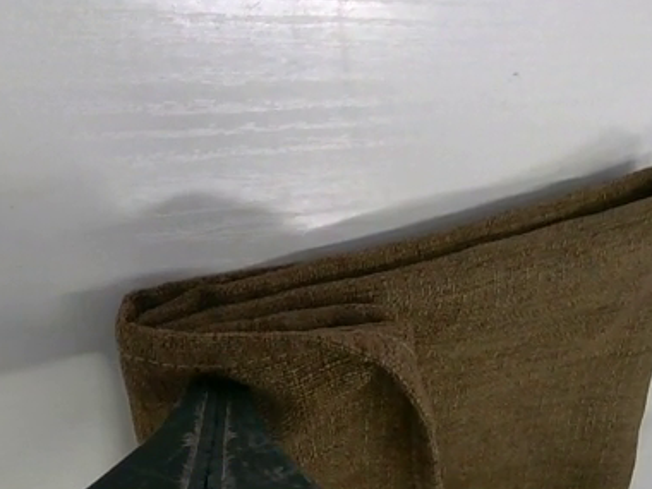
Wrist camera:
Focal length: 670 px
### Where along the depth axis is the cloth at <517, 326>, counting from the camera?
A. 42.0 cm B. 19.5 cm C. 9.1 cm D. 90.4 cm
B

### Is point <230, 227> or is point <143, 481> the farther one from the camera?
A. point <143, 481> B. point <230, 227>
B

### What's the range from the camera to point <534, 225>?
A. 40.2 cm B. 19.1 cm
B

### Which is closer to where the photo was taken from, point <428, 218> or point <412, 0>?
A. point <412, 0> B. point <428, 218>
A

